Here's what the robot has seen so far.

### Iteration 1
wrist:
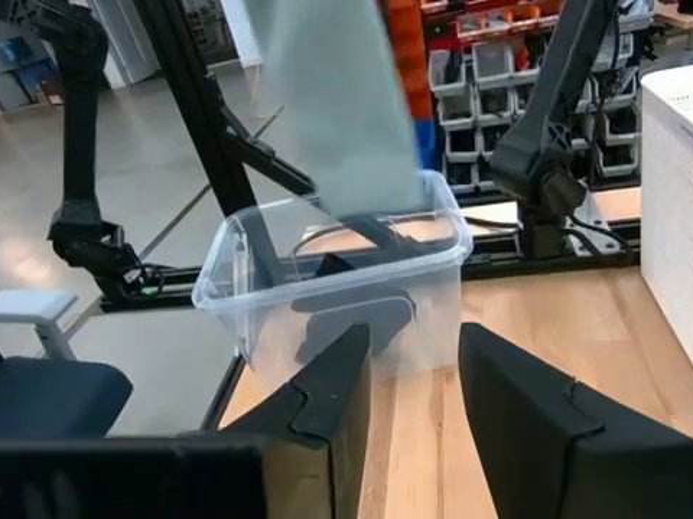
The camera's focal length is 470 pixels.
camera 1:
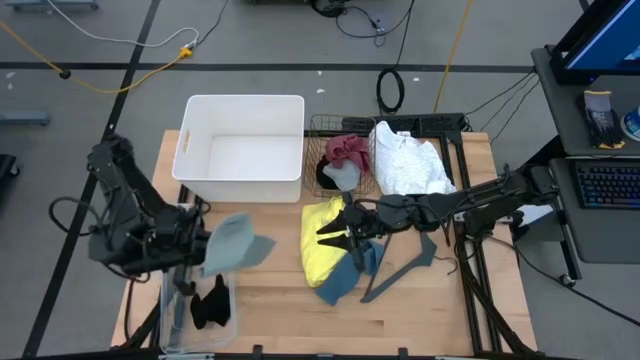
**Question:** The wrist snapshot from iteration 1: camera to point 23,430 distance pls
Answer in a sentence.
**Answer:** Looking through the camera, point 23,430 is about 101.6 cm away.


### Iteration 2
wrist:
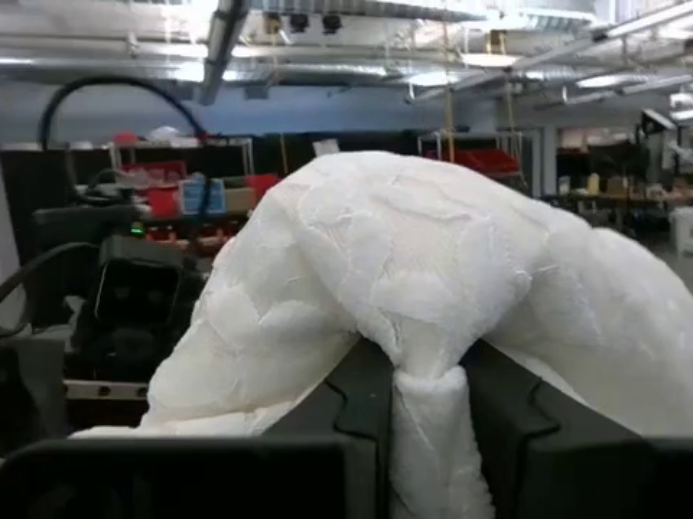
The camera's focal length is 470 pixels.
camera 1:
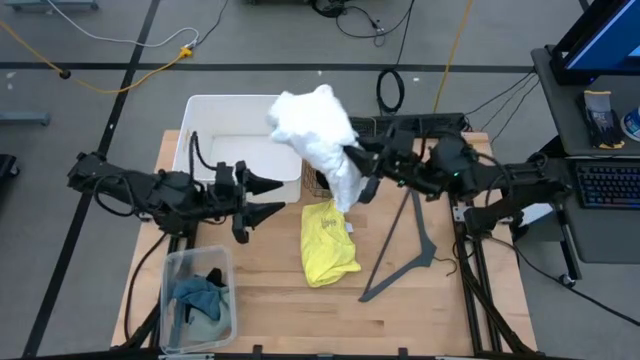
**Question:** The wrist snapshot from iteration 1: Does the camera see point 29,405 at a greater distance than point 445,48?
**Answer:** Nope.

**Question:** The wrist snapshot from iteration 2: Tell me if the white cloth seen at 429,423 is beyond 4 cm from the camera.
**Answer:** Yep.

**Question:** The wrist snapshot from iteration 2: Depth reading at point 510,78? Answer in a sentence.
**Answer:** The distance from the camera to point 510,78 is 536.1 cm.

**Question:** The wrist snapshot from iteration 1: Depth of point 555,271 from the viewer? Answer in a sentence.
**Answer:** Point 555,271 sits 55.6 cm from the camera.

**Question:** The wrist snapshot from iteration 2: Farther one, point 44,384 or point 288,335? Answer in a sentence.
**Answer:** Between point 288,335 and point 44,384, the one that lies farther from the camera is point 44,384.

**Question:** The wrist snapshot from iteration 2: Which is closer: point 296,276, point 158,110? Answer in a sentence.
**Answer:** Of point 296,276 and point 158,110, nearest the camera position is point 296,276.

